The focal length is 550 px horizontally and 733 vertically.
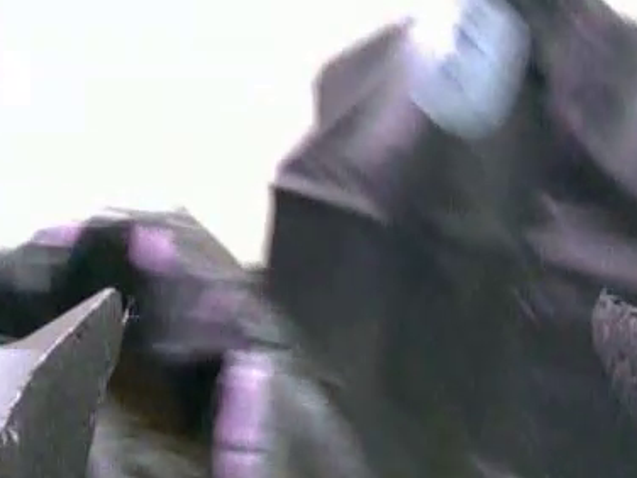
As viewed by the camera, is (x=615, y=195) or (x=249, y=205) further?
(x=249, y=205)

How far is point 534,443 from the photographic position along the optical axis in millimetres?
316

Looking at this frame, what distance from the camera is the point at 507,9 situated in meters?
0.328

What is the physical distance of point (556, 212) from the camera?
31.6 centimetres

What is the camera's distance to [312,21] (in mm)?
449

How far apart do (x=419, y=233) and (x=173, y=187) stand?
269 mm

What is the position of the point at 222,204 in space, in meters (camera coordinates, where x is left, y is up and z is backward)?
(0.087, 0.023, -0.497)

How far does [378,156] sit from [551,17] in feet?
0.388

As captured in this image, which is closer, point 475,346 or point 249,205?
point 475,346

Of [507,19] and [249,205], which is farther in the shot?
[249,205]

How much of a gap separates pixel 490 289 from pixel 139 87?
38.3cm

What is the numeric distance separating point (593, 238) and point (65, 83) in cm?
54.9

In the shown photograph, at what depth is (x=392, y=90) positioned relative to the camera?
37.4 centimetres

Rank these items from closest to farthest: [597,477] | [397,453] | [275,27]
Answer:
[597,477], [397,453], [275,27]

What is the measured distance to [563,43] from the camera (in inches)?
12.61

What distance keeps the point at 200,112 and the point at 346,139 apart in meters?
0.175

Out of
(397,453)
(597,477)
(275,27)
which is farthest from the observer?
(275,27)

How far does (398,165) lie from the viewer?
36.7 centimetres

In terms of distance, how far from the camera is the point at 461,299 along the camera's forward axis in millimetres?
343

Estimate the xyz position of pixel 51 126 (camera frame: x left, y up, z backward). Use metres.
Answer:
(0.308, 0.097, -0.629)

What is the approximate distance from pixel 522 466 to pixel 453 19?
20.2 cm

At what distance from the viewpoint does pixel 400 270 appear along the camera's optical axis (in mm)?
366

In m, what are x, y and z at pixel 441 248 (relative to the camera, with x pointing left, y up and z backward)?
(-0.077, -0.005, -0.351)
